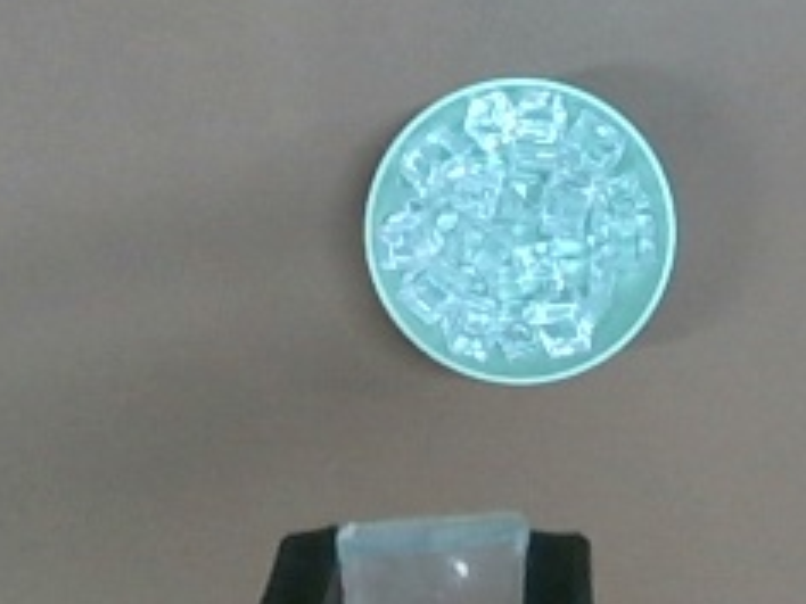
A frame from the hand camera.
The bowl is roughly 13.7 cm across.
